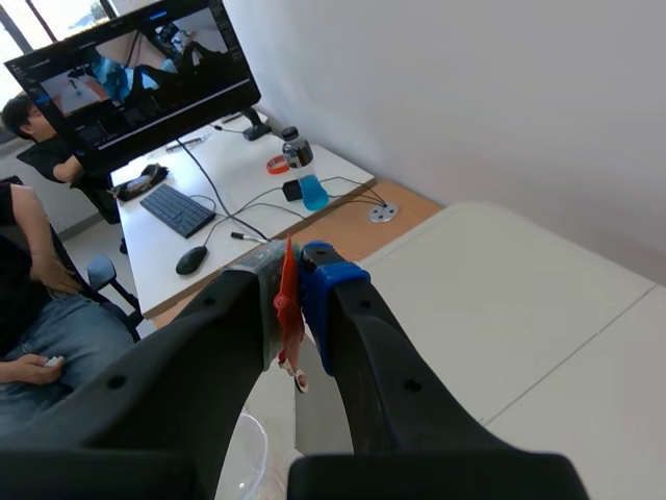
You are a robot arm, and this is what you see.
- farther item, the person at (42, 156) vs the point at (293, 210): The person at (42, 156).
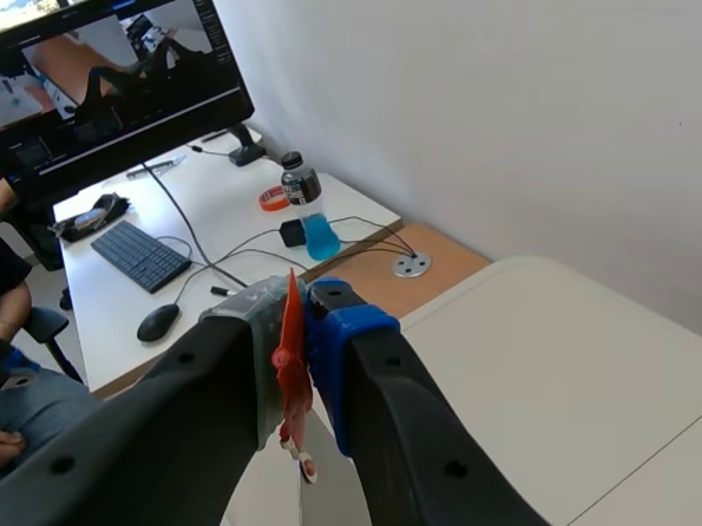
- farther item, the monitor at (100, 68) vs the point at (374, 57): The monitor at (100, 68).
